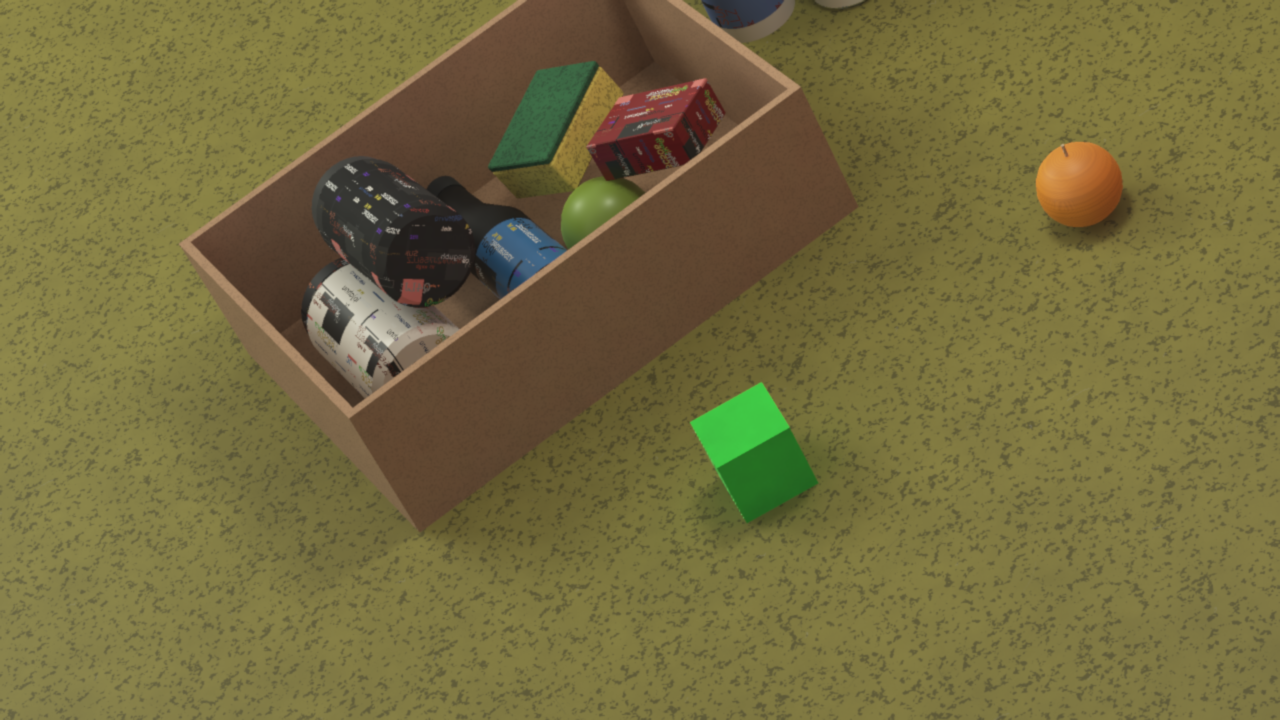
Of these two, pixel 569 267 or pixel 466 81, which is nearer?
pixel 569 267

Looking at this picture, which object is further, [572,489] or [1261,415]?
[572,489]

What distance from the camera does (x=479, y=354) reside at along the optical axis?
2795 millimetres

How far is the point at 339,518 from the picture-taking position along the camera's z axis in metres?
2.884

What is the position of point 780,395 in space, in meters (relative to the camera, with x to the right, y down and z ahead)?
(0.099, 0.025, 2.792)

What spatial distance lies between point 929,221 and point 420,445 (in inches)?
15.78

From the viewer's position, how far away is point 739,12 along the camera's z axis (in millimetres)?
3083

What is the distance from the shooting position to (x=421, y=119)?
304.3 cm

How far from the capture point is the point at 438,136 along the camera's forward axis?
3058 millimetres

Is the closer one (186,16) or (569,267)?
(569,267)

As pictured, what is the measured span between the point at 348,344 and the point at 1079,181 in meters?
0.548

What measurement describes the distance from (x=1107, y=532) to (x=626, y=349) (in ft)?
1.440

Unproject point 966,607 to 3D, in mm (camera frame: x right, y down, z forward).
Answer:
(211, 160, 2575)

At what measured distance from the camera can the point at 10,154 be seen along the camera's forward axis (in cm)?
340.0

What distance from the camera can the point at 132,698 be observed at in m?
2.832

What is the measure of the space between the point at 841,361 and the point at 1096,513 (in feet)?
0.901

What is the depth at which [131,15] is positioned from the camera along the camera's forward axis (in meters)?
3.483
